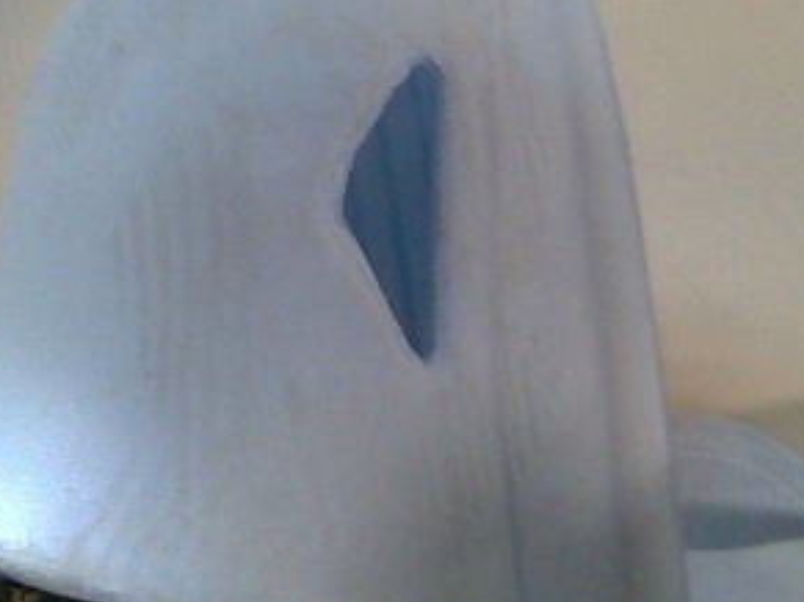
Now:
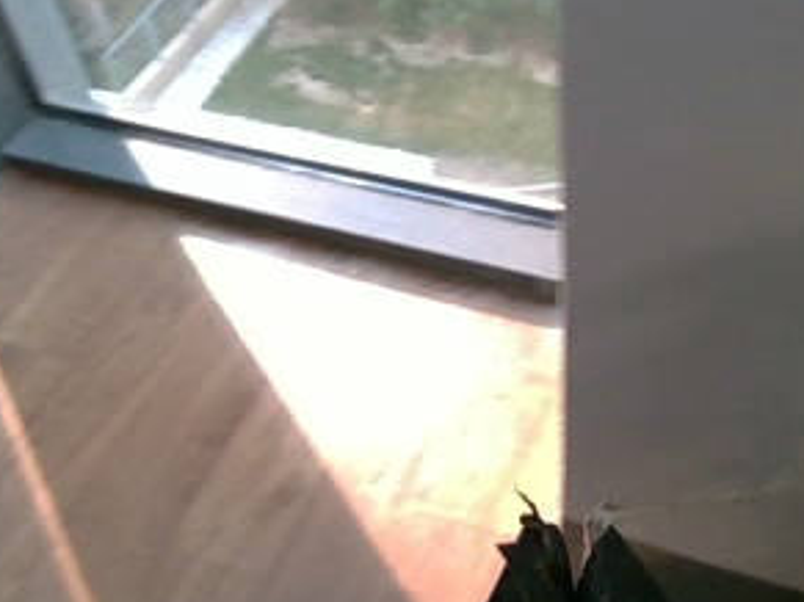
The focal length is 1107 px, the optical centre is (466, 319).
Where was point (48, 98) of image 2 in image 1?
out of view
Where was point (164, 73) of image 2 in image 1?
out of view
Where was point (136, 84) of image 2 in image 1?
out of view
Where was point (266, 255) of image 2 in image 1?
out of view
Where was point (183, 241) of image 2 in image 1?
out of view
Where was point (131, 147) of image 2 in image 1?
out of view
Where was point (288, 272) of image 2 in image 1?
out of view
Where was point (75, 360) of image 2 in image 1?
out of view
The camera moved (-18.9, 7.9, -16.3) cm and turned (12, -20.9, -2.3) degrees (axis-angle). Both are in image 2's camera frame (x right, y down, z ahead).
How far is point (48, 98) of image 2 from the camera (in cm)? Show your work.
Same point in image 1: out of view, so can't triangulate
Depth ≈ 145.4 cm
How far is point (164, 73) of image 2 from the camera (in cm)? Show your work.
Same point in image 1: out of view, so can't triangulate
Depth ≈ 134.4 cm
